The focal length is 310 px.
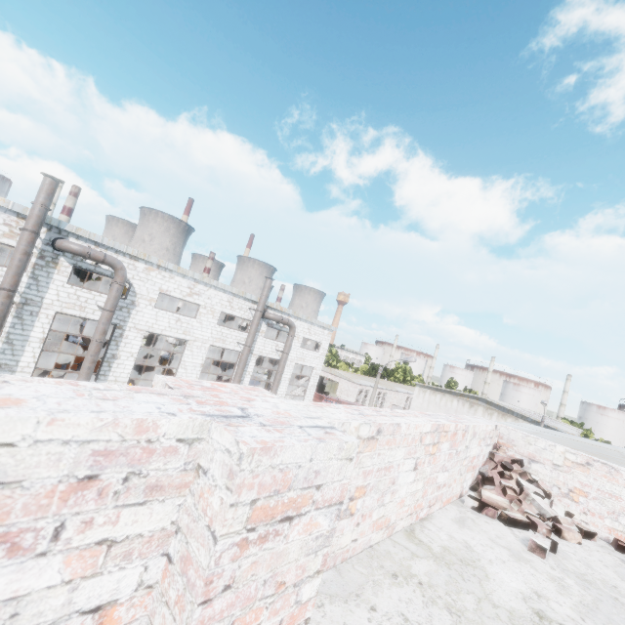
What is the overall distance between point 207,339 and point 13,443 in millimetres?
22779

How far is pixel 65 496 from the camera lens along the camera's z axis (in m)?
0.75

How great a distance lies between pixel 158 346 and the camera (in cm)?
3794

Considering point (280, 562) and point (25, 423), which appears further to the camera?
point (280, 562)

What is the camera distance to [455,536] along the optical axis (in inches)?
97.0

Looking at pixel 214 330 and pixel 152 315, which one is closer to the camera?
pixel 152 315

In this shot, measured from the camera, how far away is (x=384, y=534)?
2.10 meters

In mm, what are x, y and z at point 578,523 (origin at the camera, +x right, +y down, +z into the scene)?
(2897, 2302, 3402)

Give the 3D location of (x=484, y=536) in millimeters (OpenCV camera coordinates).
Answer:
(1445, 1878, 2619)

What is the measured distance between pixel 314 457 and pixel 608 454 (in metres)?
14.1

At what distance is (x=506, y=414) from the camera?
35.2m

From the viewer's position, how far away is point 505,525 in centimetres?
297

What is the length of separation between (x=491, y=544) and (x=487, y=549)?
14cm

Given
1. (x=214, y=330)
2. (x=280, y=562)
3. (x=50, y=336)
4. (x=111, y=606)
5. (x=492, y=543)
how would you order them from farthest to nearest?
(x=50, y=336), (x=214, y=330), (x=492, y=543), (x=280, y=562), (x=111, y=606)

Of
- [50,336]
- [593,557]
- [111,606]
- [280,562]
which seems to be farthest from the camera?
[50,336]

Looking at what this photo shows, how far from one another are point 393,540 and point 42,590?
2040mm

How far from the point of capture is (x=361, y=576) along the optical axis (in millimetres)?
1693

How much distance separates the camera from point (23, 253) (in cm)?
1393

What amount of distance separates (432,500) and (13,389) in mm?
2974

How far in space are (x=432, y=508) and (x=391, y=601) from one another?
1.33 meters

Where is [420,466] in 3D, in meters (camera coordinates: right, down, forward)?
(0.82, 1.17, 2.37)

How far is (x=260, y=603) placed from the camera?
1.01 metres

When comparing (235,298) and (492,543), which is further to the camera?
(235,298)
